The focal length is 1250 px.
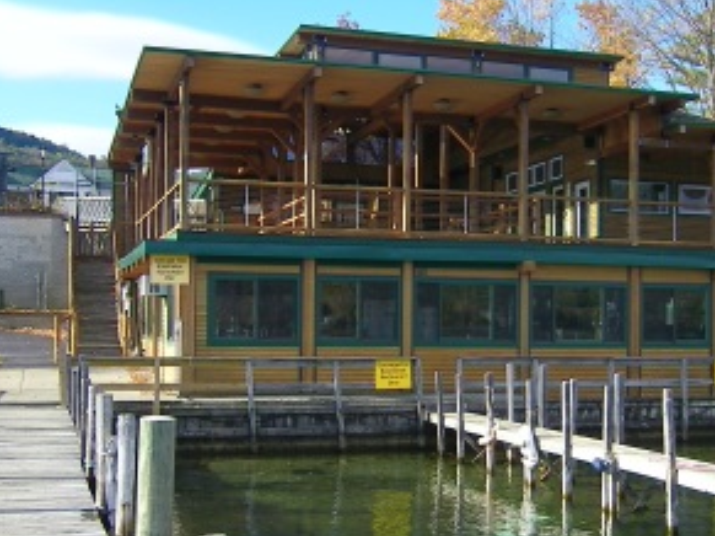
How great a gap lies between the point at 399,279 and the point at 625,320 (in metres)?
5.38

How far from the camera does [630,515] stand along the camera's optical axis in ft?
59.6

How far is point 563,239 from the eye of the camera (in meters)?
27.1

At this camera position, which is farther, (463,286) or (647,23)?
(647,23)

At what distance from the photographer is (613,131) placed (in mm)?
29081

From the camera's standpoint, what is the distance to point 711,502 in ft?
63.5

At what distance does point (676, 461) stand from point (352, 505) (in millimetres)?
4933

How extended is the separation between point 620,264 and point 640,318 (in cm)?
140

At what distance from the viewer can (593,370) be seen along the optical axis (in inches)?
1070

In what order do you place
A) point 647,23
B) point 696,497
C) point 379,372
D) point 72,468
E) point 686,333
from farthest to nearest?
point 647,23, point 686,333, point 379,372, point 696,497, point 72,468

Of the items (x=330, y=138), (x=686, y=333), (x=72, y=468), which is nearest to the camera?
(x=72, y=468)

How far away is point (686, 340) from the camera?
28.1m

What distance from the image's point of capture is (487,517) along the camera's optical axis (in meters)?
18.0

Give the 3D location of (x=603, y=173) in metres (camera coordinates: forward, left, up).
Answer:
(29.77, -5.90, 2.27)

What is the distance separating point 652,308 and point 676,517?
1186cm

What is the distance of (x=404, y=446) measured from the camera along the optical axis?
24036mm

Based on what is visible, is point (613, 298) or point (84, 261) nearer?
point (613, 298)

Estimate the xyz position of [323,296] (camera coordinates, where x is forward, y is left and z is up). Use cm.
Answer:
(2558, 69, -57)

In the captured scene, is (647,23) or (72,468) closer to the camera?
(72,468)

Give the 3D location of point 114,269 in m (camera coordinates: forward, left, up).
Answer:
(37.84, 7.21, -0.03)

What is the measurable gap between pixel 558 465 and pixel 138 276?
1481 centimetres

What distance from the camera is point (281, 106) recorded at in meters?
28.4

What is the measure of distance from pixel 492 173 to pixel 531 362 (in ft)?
37.5
